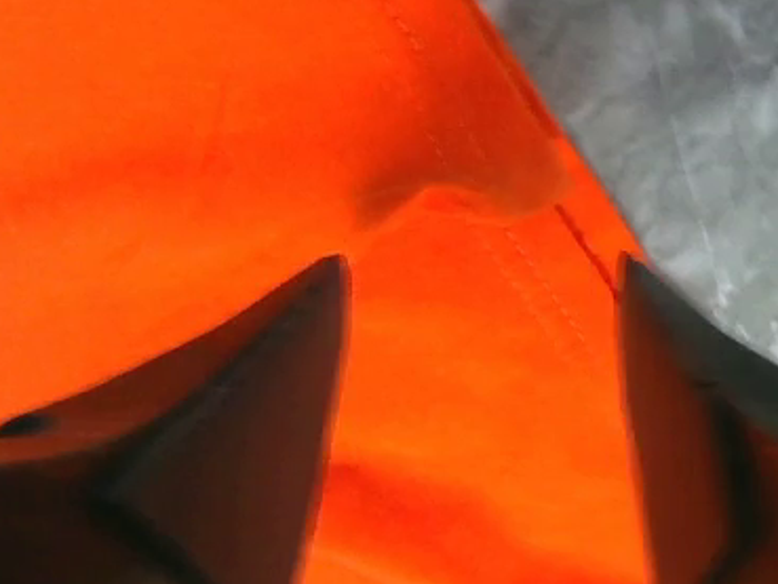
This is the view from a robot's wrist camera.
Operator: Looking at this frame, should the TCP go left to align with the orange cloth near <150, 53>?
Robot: Yes.
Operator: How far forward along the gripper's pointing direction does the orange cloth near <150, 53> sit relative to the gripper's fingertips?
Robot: The orange cloth near <150, 53>: 1.5 in.
